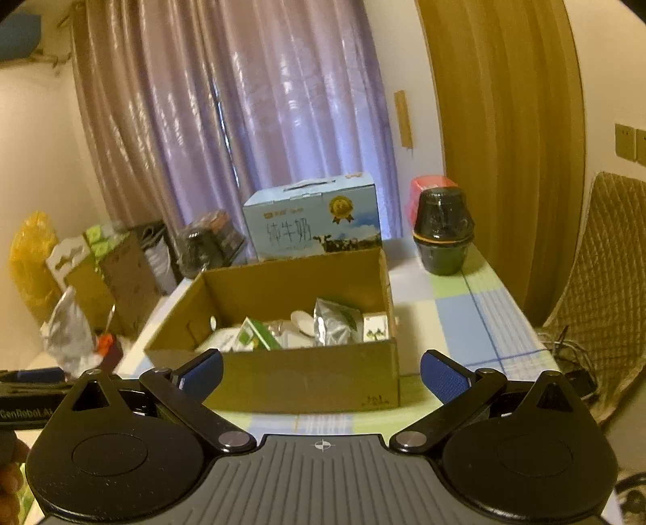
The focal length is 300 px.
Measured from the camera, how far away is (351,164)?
4.759ft

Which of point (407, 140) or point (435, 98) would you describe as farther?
point (407, 140)

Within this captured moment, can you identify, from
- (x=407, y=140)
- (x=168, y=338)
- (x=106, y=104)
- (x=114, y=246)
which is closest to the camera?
(x=168, y=338)

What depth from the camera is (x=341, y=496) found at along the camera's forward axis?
0.042 m

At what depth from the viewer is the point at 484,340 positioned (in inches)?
16.61

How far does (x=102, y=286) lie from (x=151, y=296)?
1.198 feet

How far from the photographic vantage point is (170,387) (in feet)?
0.247

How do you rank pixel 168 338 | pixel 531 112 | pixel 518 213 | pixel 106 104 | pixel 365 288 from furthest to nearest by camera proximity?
pixel 106 104, pixel 518 213, pixel 531 112, pixel 365 288, pixel 168 338

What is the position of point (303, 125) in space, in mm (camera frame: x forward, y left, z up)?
(1377, 91, 768)

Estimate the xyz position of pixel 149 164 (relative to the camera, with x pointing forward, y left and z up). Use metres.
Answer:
(1.451, 1.000, 0.658)

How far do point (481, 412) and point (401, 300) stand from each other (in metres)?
0.507

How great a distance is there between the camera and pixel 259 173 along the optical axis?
151.0cm

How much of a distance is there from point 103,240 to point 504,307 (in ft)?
5.450

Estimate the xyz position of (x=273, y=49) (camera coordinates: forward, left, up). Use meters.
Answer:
(1.175, 0.245, 1.150)

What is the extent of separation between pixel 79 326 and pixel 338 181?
3.856ft

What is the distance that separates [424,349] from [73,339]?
1.294m

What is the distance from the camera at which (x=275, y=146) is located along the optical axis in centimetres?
145.5

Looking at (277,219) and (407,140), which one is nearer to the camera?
(277,219)

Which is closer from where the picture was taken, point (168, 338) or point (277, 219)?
point (168, 338)

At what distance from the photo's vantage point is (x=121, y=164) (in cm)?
151.3

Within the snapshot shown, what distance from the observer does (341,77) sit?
1228 mm

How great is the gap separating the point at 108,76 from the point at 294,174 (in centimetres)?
140.1

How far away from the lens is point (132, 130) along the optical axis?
4.486 feet
